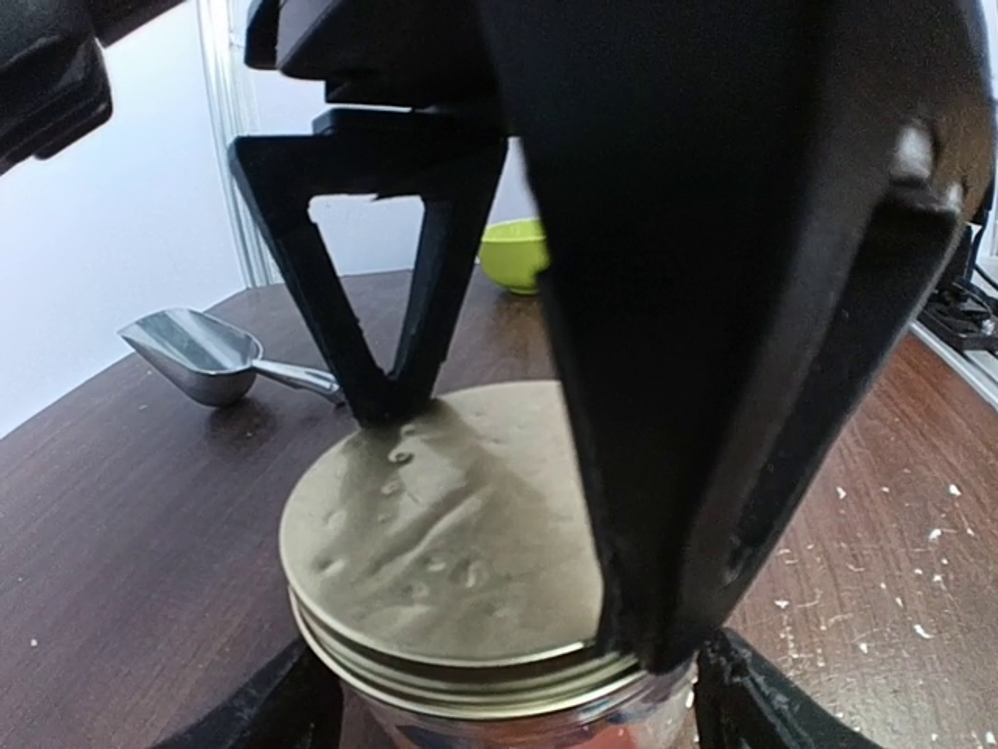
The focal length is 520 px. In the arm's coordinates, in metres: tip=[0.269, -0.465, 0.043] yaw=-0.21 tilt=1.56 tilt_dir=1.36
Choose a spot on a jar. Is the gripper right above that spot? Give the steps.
Jar: at (438, 554)
Spot straight below the gripper: (517, 662)
Offset right in the picture ≈ -0.007 m
Offset up in the picture ≈ -0.005 m (measured in the arm's xy plane; from this camera angle, the point appears above the landing spot)
Picture right, in the arm's axes = (cos(yaw), sin(yaw)) = (cos(-0.21), sin(-0.21)) = (0.978, -0.208)
Picture up, in the arm's axes = (-sin(yaw), cos(yaw)) = (0.208, 0.978)
Move = offset right · picture right + offset up · picture up = -0.007 · (0.978, -0.208) + (-0.005) · (0.208, 0.978) = (-0.008, -0.003) m
Goal = tip + move = (0.269, -0.465) + (-0.008, -0.003) = (0.261, -0.468) m
Length of the move = √((-0.008)² + (-0.003)²) = 0.009 m
Lined up (within 0.02 m)? 0.009 < 0.02, so yes
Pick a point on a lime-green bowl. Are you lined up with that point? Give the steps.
Lime-green bowl: at (515, 250)
Spot straight below the gripper: (517, 662)
Offset right in the picture ≈ 0.001 m
Offset up in the picture ≈ 0.348 m
Picture right, in the arm's axes = (cos(yaw), sin(yaw)) = (cos(-0.21), sin(-0.21)) = (0.978, -0.208)
Picture up, in the arm's axes = (-sin(yaw), cos(yaw)) = (0.208, 0.978)
Move = offset right · picture right + offset up · picture up = 0.001 · (0.978, -0.208) + 0.348 · (0.208, 0.978) = (0.073, 0.340) m
Goal = tip + move = (0.269, -0.465) + (0.073, 0.340) = (0.342, -0.125) m
Length of the move = √(0.073² + 0.340²) = 0.348 m
Lined up (within 0.02 m)? 0.348 ≥ 0.02, so no
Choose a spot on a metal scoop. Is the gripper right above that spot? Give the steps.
Metal scoop: at (203, 344)
Spot straight below the gripper: (517, 662)
Offset right in the picture ≈ -0.209 m
Offset up in the picture ≈ 0.228 m
Picture right, in the arm's axes = (cos(yaw), sin(yaw)) = (cos(-0.21), sin(-0.21)) = (0.978, -0.208)
Picture up, in the arm's axes = (-sin(yaw), cos(yaw)) = (0.208, 0.978)
Move = offset right · picture right + offset up · picture up = -0.209 · (0.978, -0.208) + 0.228 · (0.208, 0.978) = (-0.157, 0.266) m
Goal = tip + move = (0.269, -0.465) + (-0.157, 0.266) = (0.112, -0.199) m
Length of the move = √((-0.157)² + 0.266²) = 0.309 m
Lined up (within 0.02 m)? 0.309 ≥ 0.02, so no
